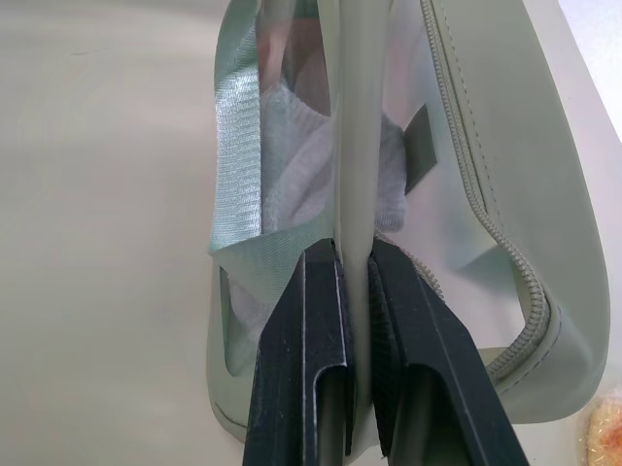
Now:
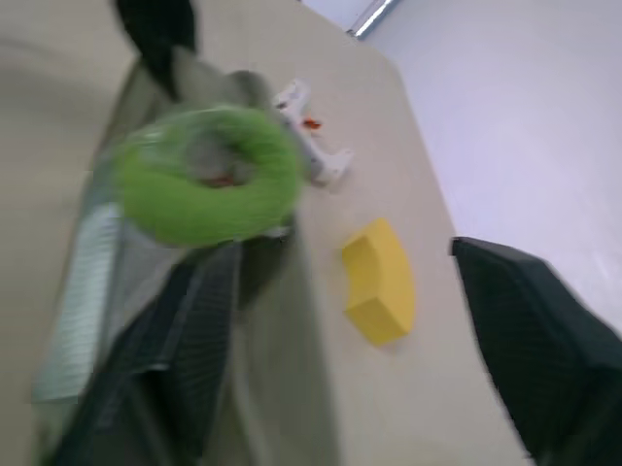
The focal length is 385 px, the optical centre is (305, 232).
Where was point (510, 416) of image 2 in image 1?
on the gripper
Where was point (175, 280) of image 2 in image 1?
on the gripper
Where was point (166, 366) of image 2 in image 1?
on the gripper
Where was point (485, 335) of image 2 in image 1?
on the gripper
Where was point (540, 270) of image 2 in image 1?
on the gripper
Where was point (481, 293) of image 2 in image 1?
on the gripper
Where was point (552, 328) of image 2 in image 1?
on the gripper
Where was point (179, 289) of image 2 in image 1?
on the gripper
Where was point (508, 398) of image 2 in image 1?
on the gripper
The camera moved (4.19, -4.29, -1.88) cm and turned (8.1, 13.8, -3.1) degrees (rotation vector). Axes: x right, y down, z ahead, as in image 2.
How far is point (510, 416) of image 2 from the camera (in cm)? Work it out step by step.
Same point in image 1: it moves with the camera, so can't triangulate
Depth by eye ≈ 7.6 cm
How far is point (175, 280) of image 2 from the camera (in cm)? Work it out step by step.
Same point in image 1: it moves with the camera, so can't triangulate
Depth by eye ≈ 7.4 cm
